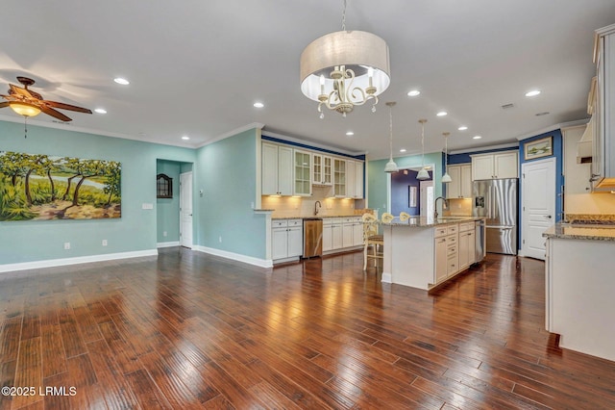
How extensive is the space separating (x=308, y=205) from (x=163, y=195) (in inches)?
157

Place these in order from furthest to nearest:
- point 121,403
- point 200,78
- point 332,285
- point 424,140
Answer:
point 424,140, point 332,285, point 200,78, point 121,403

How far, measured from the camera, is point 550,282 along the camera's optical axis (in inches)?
92.4

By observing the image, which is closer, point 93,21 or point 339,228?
point 93,21

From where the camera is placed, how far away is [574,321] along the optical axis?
7.30 feet

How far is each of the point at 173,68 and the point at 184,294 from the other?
106 inches

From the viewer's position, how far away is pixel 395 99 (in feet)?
13.0

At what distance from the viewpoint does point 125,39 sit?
8.36 feet

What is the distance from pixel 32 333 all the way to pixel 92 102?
3190 mm

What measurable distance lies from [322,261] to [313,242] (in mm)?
474

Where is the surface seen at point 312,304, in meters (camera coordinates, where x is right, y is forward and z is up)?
(0.06, 3.21, -1.14)

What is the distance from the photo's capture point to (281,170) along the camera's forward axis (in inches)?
232

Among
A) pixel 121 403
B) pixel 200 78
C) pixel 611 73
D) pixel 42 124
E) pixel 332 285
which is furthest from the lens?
pixel 42 124

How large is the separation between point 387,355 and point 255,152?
4.14 meters

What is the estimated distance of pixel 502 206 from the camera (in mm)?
6461

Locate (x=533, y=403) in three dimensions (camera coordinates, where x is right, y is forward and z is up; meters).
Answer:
(1.30, 1.60, -1.14)

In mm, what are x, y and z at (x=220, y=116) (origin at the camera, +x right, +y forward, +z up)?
(-1494, 4789, 1511)

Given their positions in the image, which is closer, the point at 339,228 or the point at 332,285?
the point at 332,285

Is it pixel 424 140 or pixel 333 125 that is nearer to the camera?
pixel 333 125

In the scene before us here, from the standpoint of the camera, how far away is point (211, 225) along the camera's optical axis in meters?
6.62

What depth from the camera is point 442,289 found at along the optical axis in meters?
3.80

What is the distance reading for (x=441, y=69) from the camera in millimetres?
3094

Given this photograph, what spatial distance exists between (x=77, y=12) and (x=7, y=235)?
4770 mm
